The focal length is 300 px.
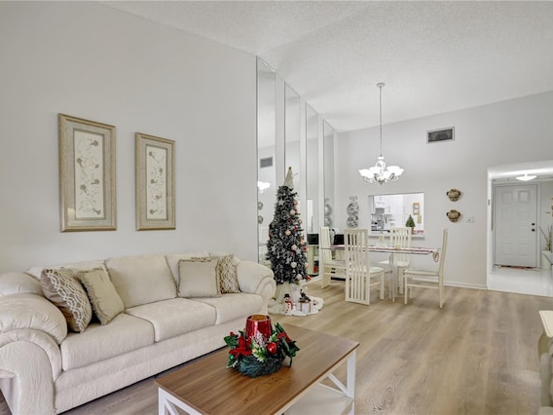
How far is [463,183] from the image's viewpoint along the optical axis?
18.2ft

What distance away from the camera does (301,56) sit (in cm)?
411

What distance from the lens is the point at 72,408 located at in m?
2.02

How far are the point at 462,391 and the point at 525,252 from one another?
755cm

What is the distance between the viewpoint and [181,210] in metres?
3.64

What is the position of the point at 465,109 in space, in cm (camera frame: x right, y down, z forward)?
(359, -186, 556)

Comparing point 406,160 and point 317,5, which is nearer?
point 317,5

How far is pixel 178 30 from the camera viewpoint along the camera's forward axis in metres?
3.56

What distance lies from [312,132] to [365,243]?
2776 millimetres

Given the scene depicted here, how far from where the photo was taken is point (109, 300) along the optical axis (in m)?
2.40

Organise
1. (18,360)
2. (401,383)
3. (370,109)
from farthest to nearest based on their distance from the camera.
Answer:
1. (370,109)
2. (401,383)
3. (18,360)

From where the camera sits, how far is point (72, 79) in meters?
2.78

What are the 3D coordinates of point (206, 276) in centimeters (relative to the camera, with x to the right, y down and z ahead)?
(-72, 71, 311)

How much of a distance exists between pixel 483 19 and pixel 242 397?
4.13m

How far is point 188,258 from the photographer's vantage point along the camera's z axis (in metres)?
3.35

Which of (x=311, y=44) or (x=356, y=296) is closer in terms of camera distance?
(x=311, y=44)

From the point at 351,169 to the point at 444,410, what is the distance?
18.4 feet

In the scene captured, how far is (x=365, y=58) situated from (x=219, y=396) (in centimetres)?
416

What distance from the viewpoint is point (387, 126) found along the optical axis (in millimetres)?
6538

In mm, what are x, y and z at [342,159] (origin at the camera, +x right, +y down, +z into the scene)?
(1601, -1170, 7205)

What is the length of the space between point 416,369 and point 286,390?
1.60 meters

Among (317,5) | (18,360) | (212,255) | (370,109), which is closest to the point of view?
(18,360)

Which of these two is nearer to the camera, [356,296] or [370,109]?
[356,296]
